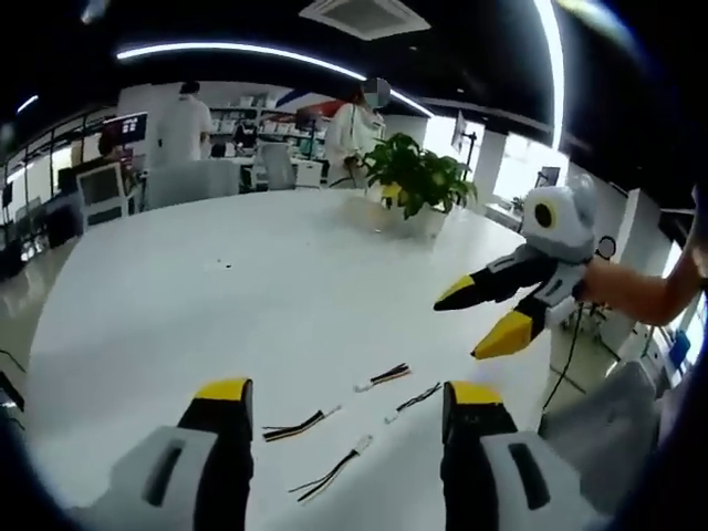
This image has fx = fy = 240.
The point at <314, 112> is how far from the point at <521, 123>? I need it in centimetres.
Estimated: 443.6 cm.

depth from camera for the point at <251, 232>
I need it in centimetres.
It's about 57.1 cm away.

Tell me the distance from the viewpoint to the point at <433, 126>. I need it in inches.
Somewhere near 191.7 in.

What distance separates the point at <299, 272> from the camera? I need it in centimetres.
Estimated at 44.6 cm.

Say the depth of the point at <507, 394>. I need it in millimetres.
253 mm, roughly.

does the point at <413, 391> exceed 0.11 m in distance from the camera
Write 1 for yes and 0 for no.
1

